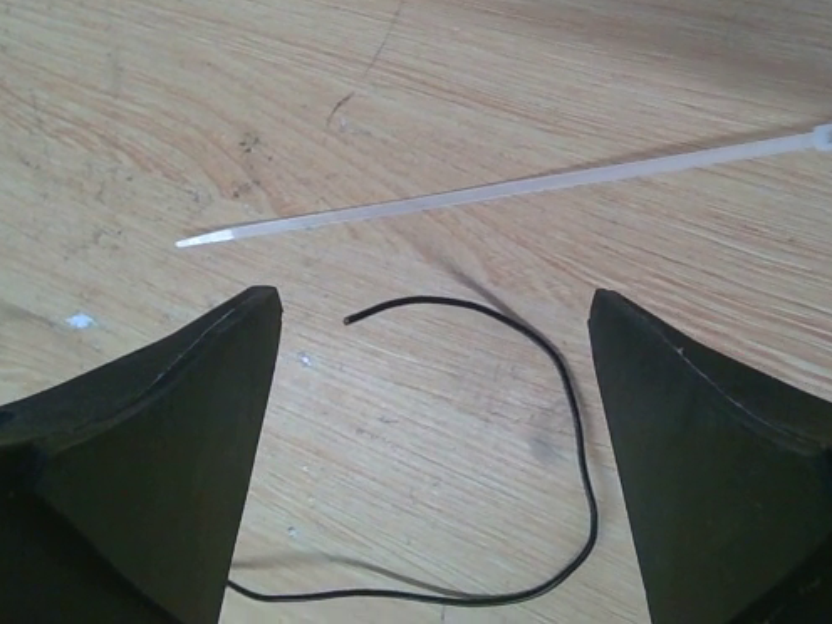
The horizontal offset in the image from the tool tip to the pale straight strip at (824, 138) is 4.6 inches to the right.
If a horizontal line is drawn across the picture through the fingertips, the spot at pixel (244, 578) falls below it.
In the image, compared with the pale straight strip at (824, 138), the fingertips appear lower.
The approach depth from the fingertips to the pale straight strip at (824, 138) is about 2.5 inches.
